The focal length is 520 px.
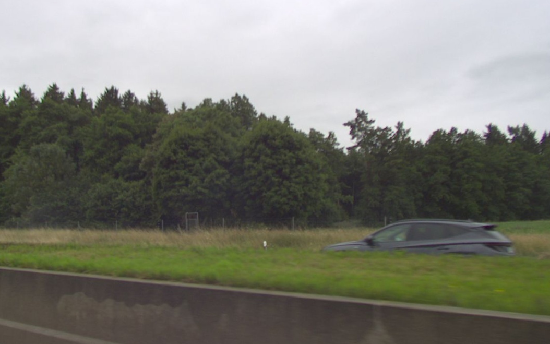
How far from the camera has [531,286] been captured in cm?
440

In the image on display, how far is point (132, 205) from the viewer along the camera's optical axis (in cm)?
5303

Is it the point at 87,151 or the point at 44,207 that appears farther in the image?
the point at 87,151

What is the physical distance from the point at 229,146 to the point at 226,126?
48.4ft

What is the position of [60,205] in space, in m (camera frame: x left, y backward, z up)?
(25.74, -59.50, -3.76)

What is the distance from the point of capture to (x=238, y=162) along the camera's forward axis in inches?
1690

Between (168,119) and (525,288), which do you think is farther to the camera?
(168,119)

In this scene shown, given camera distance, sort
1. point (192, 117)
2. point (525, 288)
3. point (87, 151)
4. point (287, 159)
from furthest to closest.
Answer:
point (87, 151) → point (192, 117) → point (287, 159) → point (525, 288)

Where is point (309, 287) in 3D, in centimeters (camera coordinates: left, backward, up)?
(-26, -412, -88)

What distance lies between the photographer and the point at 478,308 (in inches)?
141

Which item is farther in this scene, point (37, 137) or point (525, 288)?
point (37, 137)

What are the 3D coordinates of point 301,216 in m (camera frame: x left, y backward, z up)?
(-1.98, -41.72, -3.43)

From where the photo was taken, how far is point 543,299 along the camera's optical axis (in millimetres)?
3598

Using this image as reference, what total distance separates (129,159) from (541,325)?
62.2 m

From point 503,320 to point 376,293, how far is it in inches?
32.3

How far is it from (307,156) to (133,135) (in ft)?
100

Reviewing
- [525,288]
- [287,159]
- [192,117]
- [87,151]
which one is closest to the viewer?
[525,288]

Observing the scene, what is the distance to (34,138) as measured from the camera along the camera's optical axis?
74.1 m

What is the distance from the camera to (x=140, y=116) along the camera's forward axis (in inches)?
2665

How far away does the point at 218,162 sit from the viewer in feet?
138

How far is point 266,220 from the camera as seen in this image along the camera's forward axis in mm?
42152

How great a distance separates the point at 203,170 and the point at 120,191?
700 inches

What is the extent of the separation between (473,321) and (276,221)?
40000mm
